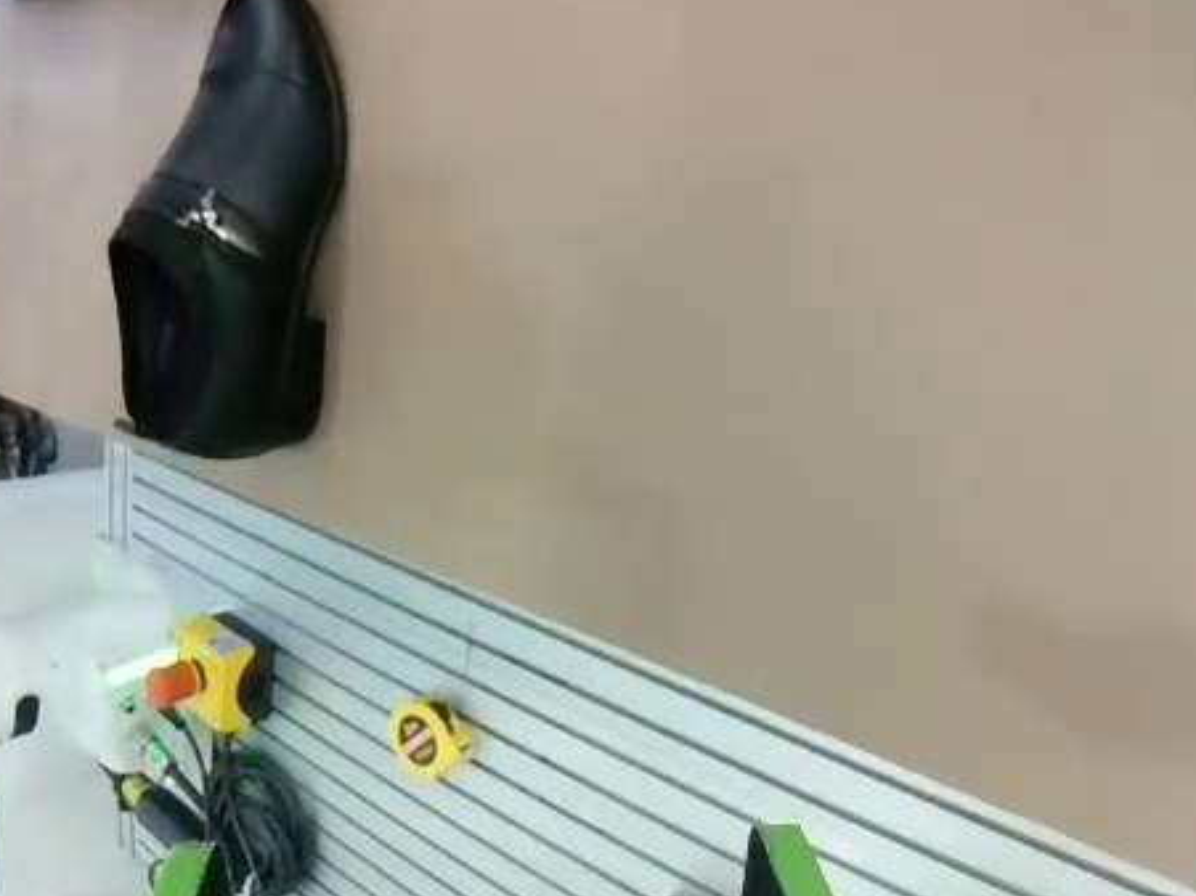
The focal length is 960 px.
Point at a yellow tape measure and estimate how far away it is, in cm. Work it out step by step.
Location: (428, 732)
Edge pixels: (405, 701), (449, 768)
Size in the image = √((449 − 405)² + (768 − 701)²) = 80 px
True size ≈ 5.8 cm
Distance from the camera = focal length × true size ÷ size in the image = 960 × 5.8 ÷ 80 = 69.6 cm
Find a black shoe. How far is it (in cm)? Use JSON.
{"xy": [221, 231], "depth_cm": 43.3}
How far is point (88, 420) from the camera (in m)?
0.699
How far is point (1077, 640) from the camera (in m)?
0.282
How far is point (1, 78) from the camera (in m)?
0.733
